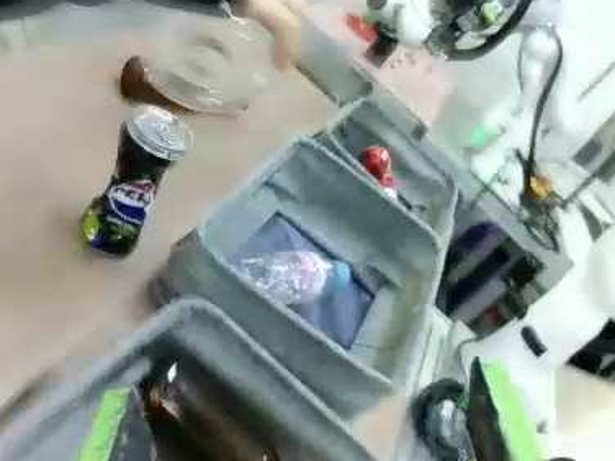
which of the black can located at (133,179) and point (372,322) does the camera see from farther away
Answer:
point (372,322)
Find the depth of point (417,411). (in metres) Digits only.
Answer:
0.879
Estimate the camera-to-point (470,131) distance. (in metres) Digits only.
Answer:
2.291
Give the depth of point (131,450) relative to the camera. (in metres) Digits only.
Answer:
0.121
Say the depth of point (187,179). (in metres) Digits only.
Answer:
0.664
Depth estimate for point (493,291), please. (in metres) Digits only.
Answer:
2.058
